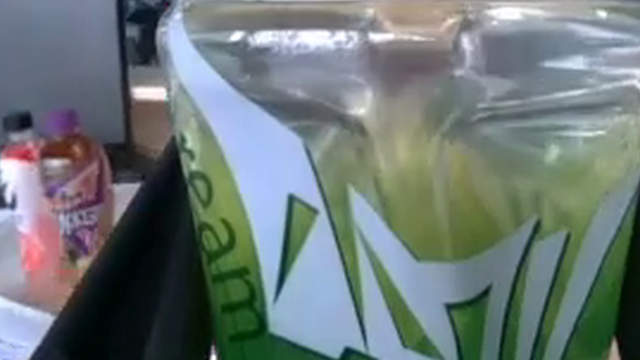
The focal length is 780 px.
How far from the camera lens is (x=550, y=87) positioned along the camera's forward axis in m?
0.084

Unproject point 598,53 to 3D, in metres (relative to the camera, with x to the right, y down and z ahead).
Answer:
(0.031, -0.014, 0.086)

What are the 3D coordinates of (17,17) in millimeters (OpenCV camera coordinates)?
(-484, -262, 1281)

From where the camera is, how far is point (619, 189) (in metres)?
0.090

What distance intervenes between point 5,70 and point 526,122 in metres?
1.354

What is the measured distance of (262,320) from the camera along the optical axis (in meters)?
0.095

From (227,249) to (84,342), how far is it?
0.063ft

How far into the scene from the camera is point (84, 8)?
1.190m

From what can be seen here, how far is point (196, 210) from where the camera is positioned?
98 mm

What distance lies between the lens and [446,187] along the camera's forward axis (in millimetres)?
83

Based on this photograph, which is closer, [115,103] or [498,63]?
[498,63]

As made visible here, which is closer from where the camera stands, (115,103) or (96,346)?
(96,346)

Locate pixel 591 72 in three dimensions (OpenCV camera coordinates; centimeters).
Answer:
(3.0, -1.2, 8.5)

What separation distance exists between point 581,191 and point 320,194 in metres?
0.029

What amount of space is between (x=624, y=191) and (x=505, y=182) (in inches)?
0.70

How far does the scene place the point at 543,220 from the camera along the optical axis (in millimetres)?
87

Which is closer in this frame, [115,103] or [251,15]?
[251,15]

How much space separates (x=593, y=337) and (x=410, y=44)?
0.147 feet

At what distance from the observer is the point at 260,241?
0.091 m

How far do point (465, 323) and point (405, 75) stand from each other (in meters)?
0.029

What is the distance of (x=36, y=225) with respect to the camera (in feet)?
2.791
